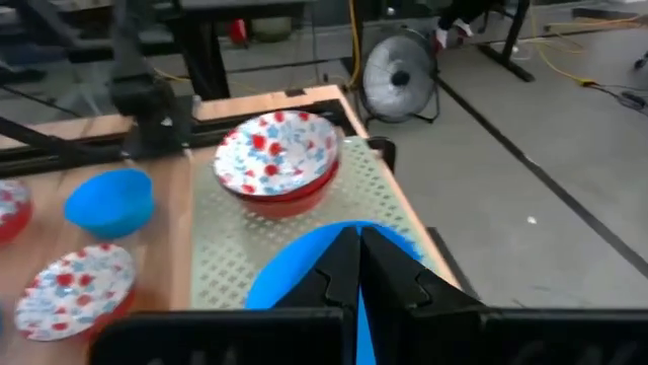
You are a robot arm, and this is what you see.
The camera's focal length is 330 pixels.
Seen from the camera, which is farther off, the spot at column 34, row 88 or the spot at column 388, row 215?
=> the spot at column 34, row 88
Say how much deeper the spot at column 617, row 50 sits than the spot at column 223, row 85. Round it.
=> 1.8 m
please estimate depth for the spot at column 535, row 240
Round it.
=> 1.5 m
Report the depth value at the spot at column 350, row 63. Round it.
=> 3.1 m
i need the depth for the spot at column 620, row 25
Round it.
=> 3.8 m
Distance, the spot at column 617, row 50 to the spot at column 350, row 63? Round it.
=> 2.7 m
